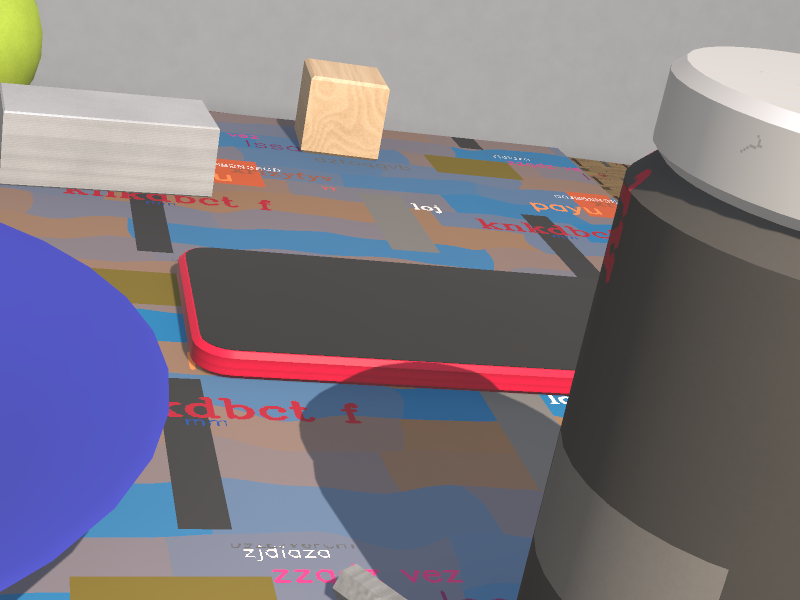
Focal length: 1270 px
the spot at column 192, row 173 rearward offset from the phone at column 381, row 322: 9.1 centimetres
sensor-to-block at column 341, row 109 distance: 53.7 centimetres
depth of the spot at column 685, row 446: 18.3 centimetres
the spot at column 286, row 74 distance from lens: 391.1 centimetres
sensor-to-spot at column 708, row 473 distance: 18.2 centimetres
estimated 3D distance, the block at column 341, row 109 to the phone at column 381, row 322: 18.7 centimetres
